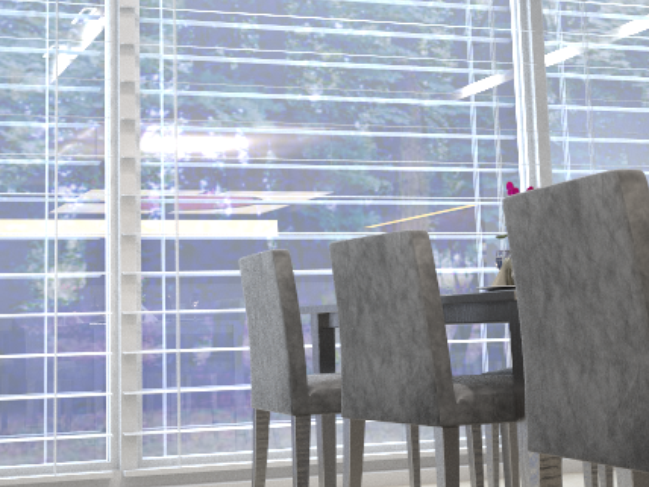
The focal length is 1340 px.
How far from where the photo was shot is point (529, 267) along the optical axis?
198cm

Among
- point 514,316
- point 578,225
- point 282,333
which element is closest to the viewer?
point 578,225

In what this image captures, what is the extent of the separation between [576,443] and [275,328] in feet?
4.56

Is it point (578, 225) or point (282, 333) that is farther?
point (282, 333)

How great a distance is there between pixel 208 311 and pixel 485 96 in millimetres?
1515

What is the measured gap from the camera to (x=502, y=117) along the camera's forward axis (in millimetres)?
5547

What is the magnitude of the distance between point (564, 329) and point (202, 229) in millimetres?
3247

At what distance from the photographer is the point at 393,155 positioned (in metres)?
5.35

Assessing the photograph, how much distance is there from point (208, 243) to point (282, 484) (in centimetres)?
91

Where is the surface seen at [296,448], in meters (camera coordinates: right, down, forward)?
(-0.06, 0.46, 3.08)

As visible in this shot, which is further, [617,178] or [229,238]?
[229,238]

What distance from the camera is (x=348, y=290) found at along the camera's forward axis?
2.90m

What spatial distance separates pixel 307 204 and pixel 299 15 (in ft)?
2.45

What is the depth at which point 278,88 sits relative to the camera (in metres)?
5.20

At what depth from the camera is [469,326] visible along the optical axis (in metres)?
5.42

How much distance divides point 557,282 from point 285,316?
129cm

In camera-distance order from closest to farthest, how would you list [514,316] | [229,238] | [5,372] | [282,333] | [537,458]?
[537,458]
[514,316]
[282,333]
[5,372]
[229,238]

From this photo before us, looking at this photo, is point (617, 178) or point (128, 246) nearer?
point (617, 178)

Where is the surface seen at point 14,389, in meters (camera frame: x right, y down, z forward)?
(-1.08, 0.50, 4.76)

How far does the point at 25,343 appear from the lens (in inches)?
188

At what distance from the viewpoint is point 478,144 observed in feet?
18.0

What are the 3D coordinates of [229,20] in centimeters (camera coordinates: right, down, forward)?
(-37, -86, 514)

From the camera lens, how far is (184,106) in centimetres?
505
